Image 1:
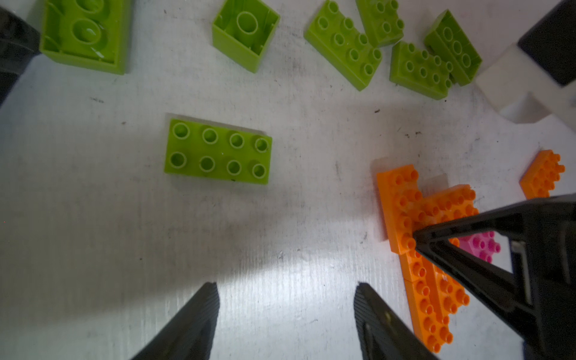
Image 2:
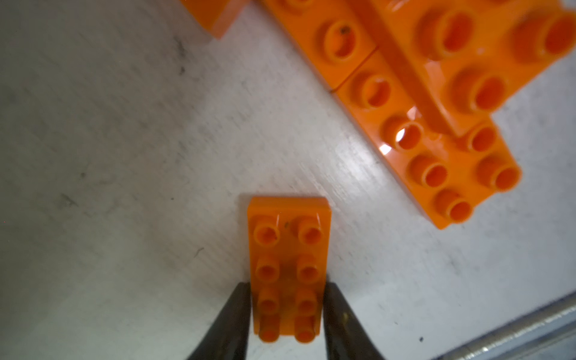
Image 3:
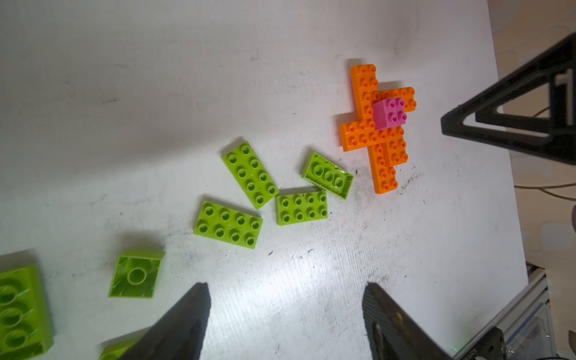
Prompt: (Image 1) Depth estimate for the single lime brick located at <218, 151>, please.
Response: 126 mm

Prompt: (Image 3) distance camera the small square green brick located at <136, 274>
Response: 167 mm

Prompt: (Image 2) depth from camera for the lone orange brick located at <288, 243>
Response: 78 mm

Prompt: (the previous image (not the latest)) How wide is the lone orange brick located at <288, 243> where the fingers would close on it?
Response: 31 mm

